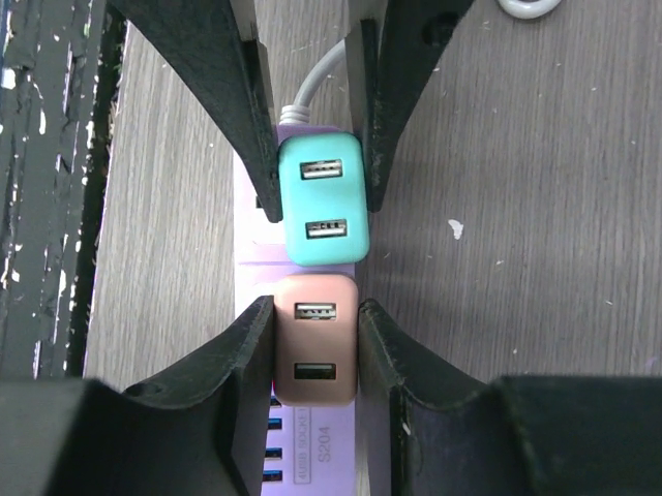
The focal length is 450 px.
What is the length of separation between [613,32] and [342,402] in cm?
22.6

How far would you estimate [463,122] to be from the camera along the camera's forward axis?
230 millimetres

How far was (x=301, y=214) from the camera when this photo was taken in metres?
0.136

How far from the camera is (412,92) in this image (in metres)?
0.113

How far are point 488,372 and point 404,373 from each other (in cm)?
16.0

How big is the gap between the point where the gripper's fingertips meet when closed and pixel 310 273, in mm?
15

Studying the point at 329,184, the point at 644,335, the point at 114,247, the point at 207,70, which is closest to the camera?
the point at 207,70

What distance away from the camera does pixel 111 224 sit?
0.801 feet

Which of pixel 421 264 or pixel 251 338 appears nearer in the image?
pixel 251 338

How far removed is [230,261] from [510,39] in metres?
0.185

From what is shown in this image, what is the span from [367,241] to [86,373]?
193 millimetres

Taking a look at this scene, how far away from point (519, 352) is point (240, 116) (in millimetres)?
182

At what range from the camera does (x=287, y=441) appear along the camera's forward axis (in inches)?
7.04

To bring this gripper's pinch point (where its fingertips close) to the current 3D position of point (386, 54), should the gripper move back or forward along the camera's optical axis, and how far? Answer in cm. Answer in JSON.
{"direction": "back", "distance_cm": 4.9}

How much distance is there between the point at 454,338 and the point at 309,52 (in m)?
0.167

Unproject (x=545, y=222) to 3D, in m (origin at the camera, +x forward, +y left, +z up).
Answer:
(0.224, -0.107, 0.013)

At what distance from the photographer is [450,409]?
1.62 inches

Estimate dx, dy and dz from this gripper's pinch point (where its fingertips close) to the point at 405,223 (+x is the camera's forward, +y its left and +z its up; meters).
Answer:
(0.081, -0.044, 0.032)

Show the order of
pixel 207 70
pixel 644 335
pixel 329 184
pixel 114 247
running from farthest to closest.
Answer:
pixel 114 247 → pixel 644 335 → pixel 329 184 → pixel 207 70

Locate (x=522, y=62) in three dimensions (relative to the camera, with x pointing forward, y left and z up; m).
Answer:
(0.228, -0.097, 0.094)

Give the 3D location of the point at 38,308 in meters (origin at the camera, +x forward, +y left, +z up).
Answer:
(0.245, 0.164, -0.034)

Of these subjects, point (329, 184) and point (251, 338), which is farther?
point (329, 184)

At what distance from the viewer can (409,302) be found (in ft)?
0.748

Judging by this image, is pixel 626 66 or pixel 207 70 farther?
pixel 626 66

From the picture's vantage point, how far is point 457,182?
229 mm

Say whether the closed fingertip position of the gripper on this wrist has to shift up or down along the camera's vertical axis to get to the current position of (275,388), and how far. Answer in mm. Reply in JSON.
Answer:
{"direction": "down", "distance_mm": 22}

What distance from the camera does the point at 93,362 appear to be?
24.2 cm
